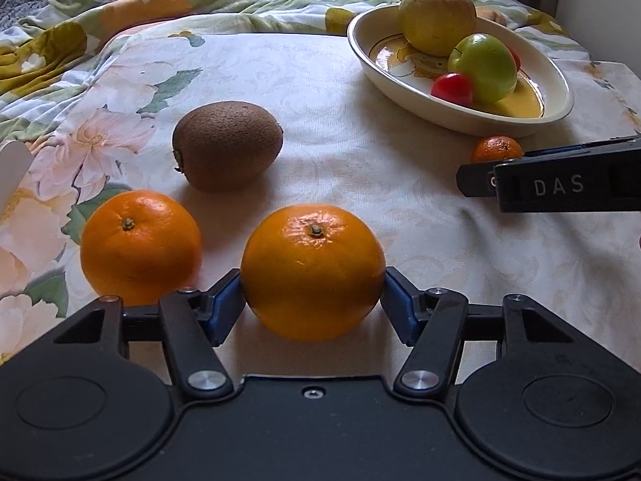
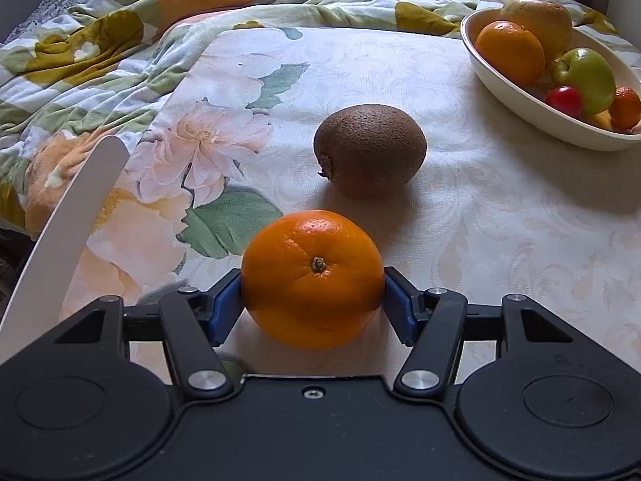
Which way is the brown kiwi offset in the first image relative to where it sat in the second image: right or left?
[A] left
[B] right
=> A
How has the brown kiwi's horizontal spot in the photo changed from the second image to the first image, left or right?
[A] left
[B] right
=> A
